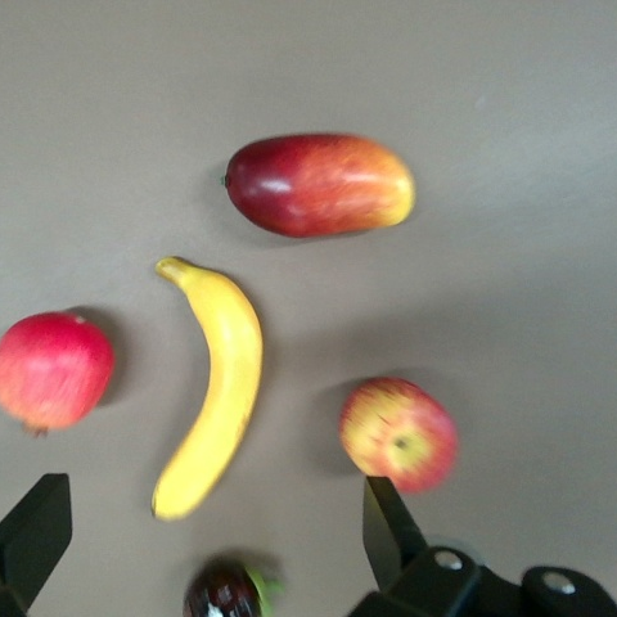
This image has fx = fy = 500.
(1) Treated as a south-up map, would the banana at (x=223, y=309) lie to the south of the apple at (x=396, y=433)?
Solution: yes
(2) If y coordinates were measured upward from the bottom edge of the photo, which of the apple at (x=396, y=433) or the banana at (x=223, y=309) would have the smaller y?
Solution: the apple
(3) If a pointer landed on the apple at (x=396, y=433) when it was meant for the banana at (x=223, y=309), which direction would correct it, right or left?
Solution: left
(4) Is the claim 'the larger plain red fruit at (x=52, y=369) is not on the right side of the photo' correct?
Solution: yes
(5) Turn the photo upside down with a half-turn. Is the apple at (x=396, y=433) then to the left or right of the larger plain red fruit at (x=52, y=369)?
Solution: left
